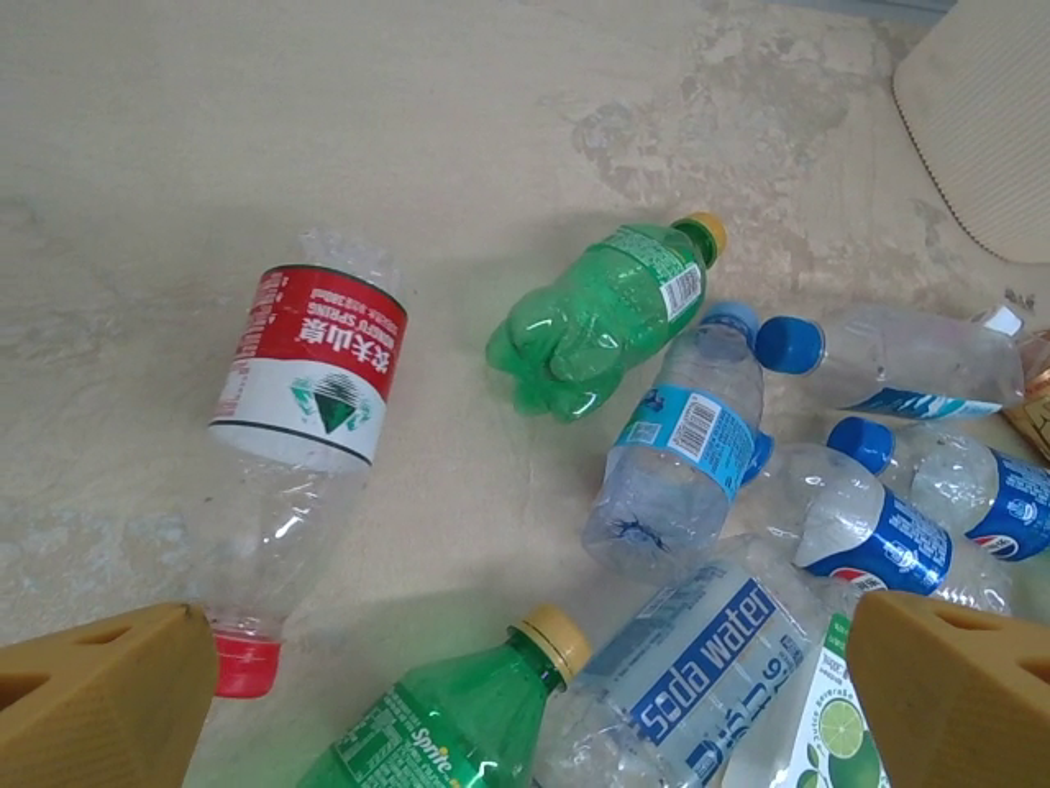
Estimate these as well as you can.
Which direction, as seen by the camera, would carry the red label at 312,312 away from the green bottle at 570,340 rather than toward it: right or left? left
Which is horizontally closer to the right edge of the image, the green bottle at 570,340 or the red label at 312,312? the green bottle
